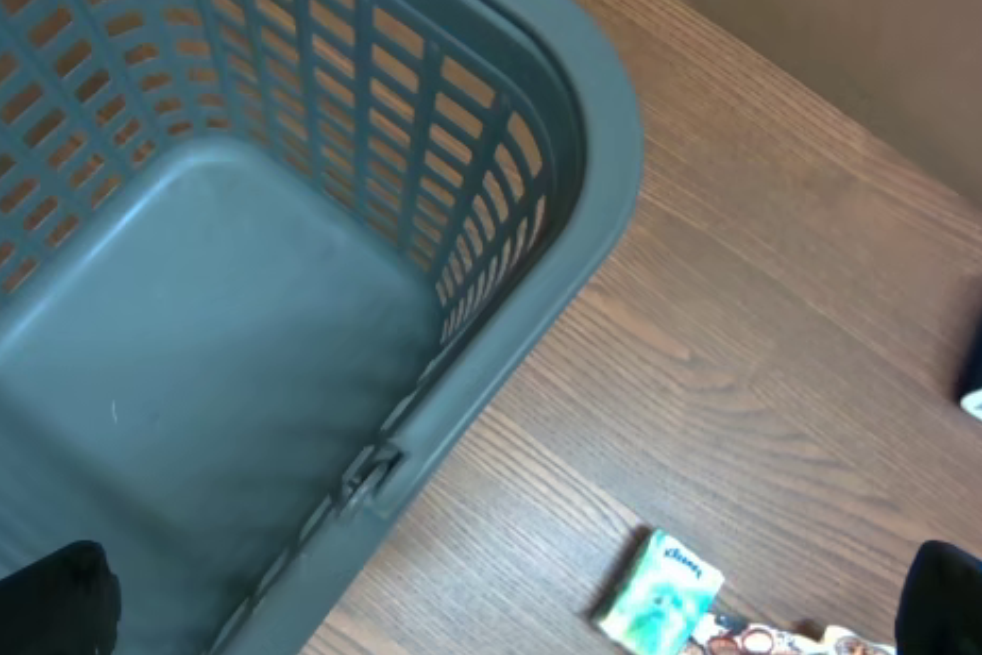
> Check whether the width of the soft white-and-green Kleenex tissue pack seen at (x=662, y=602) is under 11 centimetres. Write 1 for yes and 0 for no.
1
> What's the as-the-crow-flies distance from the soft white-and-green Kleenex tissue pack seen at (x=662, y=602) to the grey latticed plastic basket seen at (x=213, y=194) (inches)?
15.8 inches or so.
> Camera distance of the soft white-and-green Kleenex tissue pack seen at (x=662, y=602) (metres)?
Around 0.444 metres.
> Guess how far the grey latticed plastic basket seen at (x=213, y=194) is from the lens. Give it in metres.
Close to 0.466 metres.
